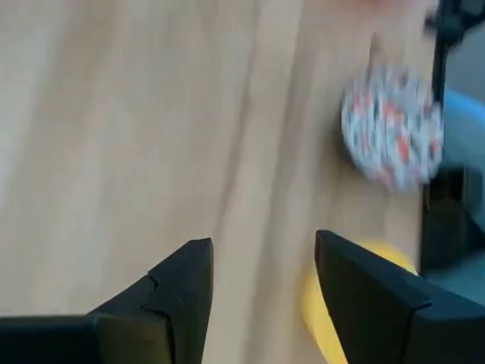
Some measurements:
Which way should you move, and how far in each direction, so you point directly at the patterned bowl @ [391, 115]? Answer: 15 centimetres to the right, then 1 centimetre up
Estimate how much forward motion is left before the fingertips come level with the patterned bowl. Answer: Approx. 23 centimetres
